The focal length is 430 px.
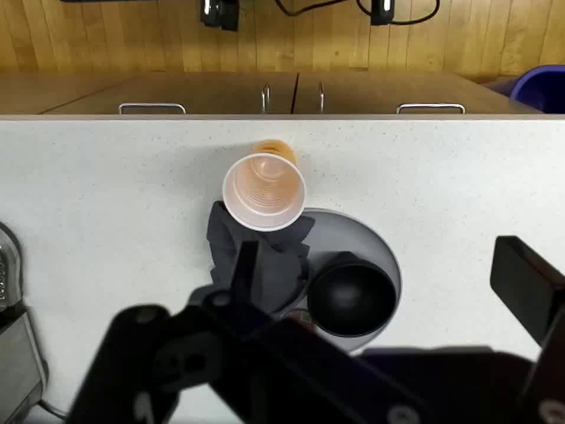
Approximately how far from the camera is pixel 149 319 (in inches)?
4.20

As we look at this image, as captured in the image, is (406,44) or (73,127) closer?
(73,127)

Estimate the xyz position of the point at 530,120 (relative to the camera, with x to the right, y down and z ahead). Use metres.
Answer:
(0.316, -0.117, 0.535)

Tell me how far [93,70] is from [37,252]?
946 millimetres

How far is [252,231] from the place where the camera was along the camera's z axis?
54.3 cm

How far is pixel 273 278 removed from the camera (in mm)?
555

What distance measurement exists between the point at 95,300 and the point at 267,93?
0.50 m

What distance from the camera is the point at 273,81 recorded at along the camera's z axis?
3.638 feet

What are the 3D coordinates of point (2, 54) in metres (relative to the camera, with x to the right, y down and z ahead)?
(-0.898, -0.505, 1.402)

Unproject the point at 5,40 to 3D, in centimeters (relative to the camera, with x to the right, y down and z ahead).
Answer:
(-87.5, -54.2, 138.3)

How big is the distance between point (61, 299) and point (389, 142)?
557 millimetres

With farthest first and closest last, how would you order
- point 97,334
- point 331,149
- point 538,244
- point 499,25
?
point 499,25 → point 97,334 → point 538,244 → point 331,149

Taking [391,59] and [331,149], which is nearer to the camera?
[331,149]

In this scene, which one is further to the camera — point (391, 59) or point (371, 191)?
point (391, 59)

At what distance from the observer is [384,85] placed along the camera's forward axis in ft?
3.24

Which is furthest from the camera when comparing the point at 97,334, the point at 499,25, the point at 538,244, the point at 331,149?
the point at 499,25

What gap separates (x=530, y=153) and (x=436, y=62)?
92.0cm

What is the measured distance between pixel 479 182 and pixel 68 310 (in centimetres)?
65.4

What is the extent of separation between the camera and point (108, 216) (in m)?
0.63

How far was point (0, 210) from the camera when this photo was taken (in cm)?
63.4

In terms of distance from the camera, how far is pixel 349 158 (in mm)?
571

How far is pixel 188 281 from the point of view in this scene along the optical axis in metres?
0.67

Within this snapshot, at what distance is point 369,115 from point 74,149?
1.309ft
